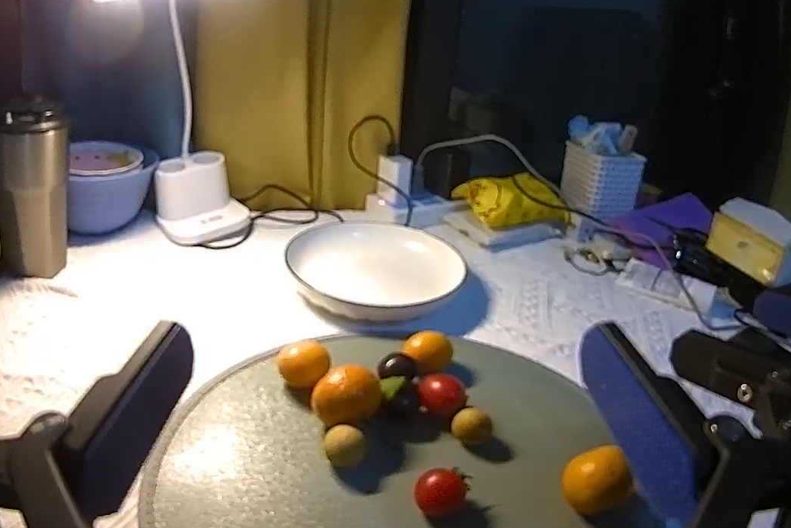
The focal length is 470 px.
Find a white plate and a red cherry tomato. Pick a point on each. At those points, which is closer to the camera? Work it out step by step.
White plate: at (381, 273), depth ≈ 47.4 cm
Red cherry tomato: at (440, 490), depth ≈ 20.7 cm
Depths: 20.7 < 47.4
Answer: red cherry tomato
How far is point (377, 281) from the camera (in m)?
0.458
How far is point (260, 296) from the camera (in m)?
0.417
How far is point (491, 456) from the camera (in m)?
0.256
